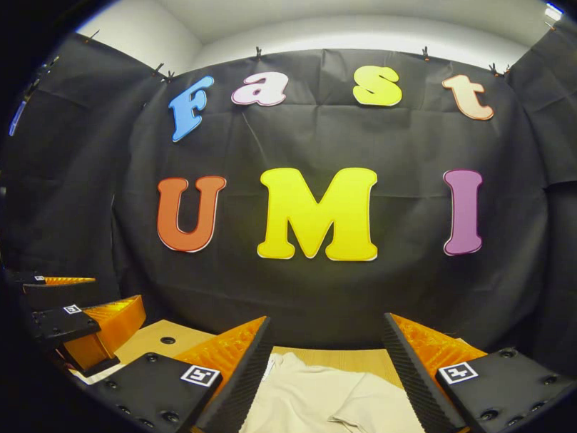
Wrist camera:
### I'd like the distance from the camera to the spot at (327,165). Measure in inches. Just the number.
27.8

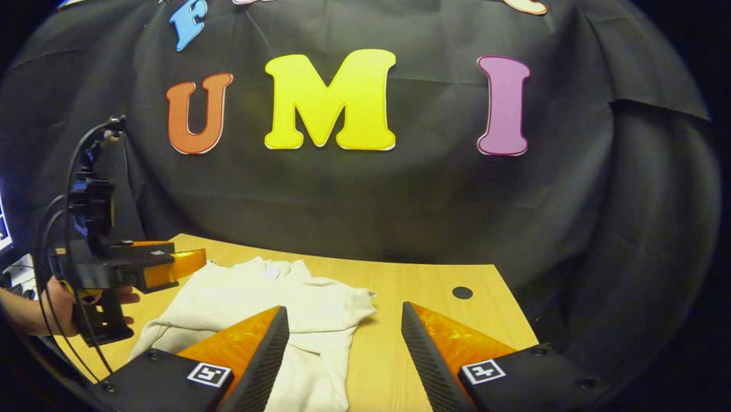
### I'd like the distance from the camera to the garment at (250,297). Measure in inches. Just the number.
20.0

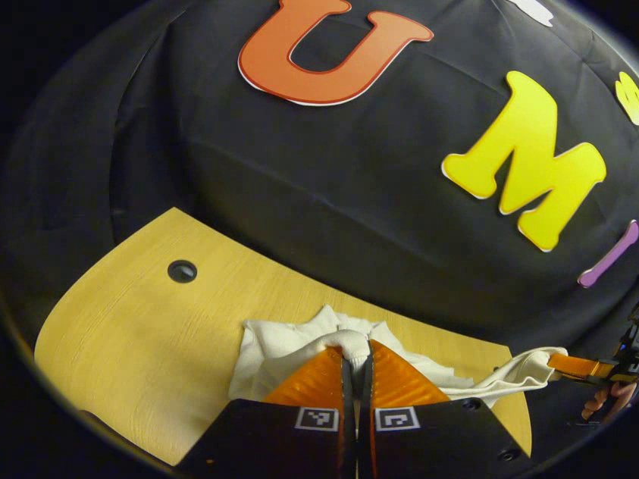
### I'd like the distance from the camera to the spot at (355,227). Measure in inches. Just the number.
17.7

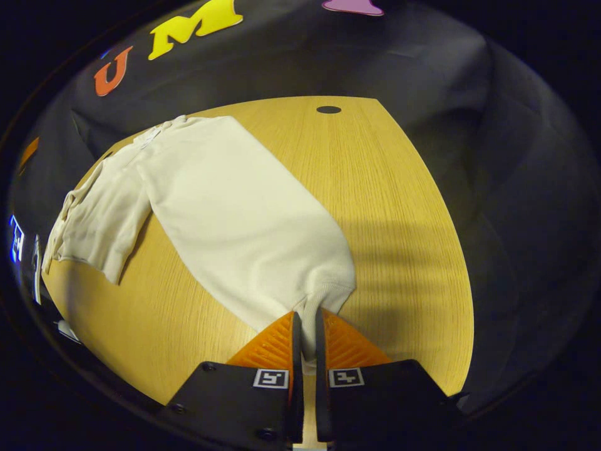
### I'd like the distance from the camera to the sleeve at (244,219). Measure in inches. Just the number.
8.2

